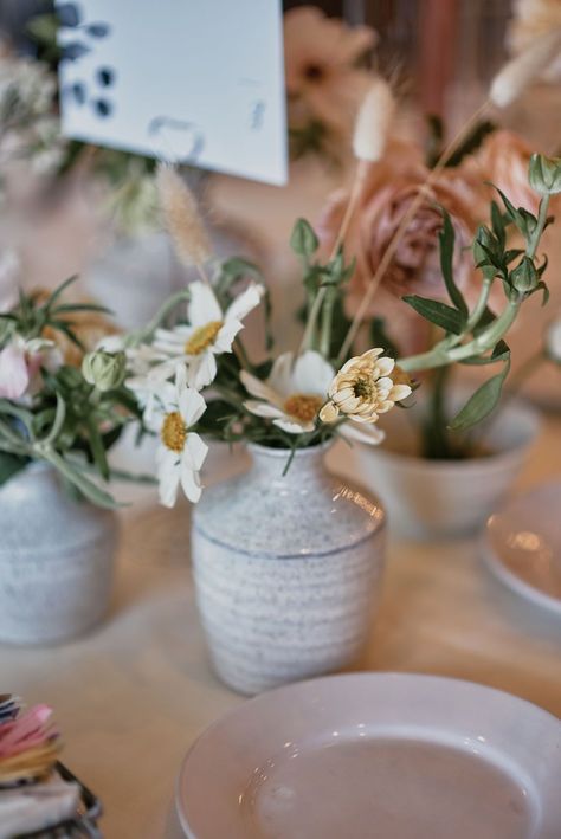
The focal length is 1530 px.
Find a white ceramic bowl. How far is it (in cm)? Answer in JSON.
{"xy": [443, 481], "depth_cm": 96.4}
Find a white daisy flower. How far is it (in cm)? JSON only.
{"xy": [297, 395], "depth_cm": 78.3}
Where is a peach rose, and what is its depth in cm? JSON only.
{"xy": [414, 238], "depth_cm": 83.0}
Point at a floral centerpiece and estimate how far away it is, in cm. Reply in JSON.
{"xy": [308, 418], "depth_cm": 77.3}
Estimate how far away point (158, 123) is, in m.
0.930
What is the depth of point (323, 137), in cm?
114.5
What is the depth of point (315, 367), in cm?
78.8
